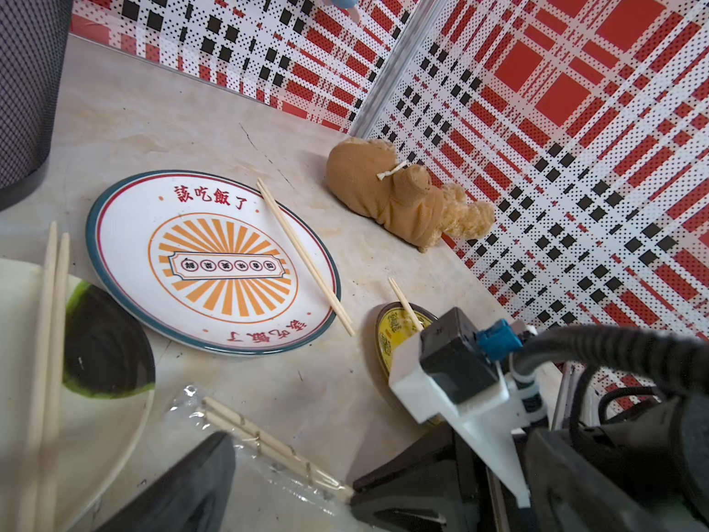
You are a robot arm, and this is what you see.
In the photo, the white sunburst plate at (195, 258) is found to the left of the gripper.
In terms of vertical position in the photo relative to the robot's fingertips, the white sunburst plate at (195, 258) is further up.
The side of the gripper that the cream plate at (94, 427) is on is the left.
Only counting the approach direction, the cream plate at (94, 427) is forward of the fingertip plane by 2 inches.
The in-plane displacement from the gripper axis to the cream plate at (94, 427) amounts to 6 inches to the left and 2 inches down.
